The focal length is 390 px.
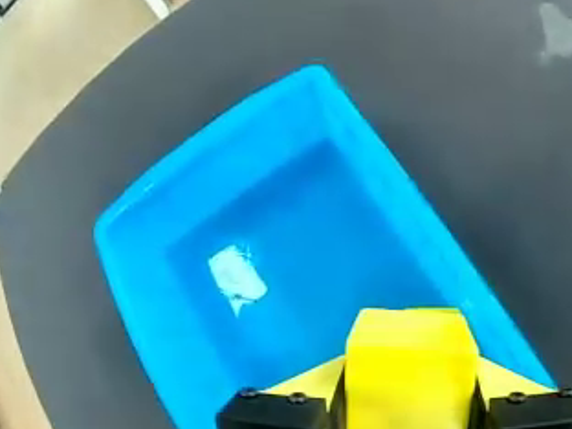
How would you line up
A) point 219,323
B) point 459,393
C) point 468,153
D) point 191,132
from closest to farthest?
point 459,393
point 468,153
point 219,323
point 191,132

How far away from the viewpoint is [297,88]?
8.06 inches

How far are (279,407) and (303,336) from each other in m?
0.158

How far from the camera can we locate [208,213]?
0.890ft

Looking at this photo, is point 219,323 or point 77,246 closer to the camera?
point 219,323

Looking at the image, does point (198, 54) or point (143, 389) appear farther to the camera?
point (198, 54)

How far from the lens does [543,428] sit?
5.8 centimetres

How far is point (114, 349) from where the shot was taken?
0.278m

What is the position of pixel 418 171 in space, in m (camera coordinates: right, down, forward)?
(0.085, -0.028, 0.238)

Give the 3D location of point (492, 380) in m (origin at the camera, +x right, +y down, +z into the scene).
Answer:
(0.051, 0.045, 0.084)

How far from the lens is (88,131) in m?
0.332

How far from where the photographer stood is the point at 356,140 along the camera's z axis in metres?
0.190

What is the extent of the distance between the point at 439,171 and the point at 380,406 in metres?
0.179

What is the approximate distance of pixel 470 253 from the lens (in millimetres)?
218

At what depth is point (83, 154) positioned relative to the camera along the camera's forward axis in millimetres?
325

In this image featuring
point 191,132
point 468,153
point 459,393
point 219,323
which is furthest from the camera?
point 191,132

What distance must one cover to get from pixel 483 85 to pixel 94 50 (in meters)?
1.727

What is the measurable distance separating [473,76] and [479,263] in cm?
13.9

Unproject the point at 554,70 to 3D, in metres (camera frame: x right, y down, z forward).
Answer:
(0.199, -0.116, 0.230)

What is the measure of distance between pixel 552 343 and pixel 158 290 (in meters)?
0.257

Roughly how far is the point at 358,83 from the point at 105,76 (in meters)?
0.262

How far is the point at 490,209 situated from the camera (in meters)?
0.220
